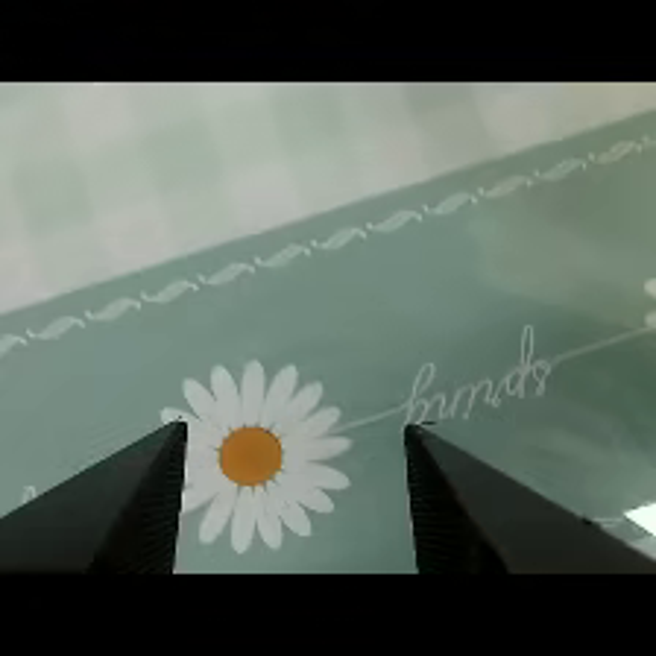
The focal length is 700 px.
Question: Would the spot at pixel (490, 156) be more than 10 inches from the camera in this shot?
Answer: yes

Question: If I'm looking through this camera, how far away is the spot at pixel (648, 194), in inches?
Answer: 17.0 inches

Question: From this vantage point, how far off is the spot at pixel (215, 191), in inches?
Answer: 16.5 inches

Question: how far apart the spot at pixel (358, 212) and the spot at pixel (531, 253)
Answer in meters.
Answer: 0.109 meters

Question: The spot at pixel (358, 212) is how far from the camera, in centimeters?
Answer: 42.4 centimeters

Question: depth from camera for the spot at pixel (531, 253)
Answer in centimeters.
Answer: 43.0 centimeters

